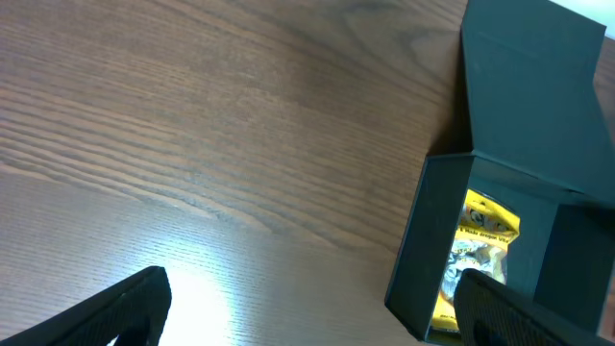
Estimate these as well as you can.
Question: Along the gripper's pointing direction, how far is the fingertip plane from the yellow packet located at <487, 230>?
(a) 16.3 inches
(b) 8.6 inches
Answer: (b) 8.6 inches

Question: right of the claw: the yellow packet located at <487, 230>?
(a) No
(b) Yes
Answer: (b) Yes

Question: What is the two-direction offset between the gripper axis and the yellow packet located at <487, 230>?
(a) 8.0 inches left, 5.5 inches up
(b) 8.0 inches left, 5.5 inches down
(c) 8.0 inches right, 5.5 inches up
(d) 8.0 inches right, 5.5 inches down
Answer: (d) 8.0 inches right, 5.5 inches down

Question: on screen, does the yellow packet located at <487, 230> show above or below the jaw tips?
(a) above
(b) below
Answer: (a) above

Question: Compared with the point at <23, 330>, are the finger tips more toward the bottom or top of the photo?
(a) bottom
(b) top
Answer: (b) top

